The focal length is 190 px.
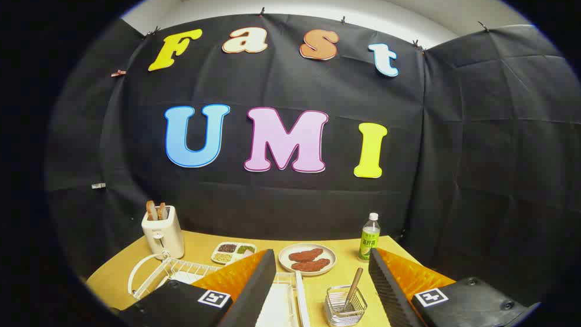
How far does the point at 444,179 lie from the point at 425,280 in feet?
3.137

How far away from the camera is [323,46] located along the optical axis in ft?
2.638

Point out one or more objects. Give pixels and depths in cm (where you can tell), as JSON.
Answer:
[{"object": "white drip tray", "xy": [281, 313], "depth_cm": 31.8}, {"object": "white toaster", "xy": [163, 231]}, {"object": "green-labelled bottle", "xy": [369, 237], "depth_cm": 53.2}, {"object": "white plate", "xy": [322, 267], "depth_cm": 52.0}, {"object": "wire basket", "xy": [345, 307]}, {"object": "dish rack", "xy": [180, 275]}]

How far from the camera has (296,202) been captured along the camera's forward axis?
84.2cm

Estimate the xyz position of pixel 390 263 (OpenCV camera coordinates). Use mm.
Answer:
(63, 77, 98)

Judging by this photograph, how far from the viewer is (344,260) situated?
577 mm

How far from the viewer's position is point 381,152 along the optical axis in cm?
87.0

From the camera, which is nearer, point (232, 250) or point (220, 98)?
point (232, 250)

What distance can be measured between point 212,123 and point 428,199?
115.2 cm

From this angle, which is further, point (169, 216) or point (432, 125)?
point (432, 125)

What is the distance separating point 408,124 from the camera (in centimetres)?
87.7

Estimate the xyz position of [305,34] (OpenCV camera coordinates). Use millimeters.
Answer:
(34, -774, 790)

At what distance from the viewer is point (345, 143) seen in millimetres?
851

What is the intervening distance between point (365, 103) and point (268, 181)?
623mm

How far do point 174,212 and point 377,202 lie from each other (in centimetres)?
93.6

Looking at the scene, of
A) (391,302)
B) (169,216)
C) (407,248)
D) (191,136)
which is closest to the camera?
(391,302)

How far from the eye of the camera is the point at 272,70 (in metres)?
0.796

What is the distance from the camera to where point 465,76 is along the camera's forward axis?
574 millimetres
